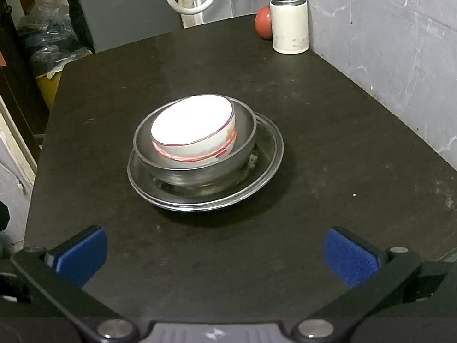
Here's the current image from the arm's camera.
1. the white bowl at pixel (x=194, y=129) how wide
88mm
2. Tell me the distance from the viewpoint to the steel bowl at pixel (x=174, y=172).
319mm
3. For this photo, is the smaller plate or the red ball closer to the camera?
the smaller plate
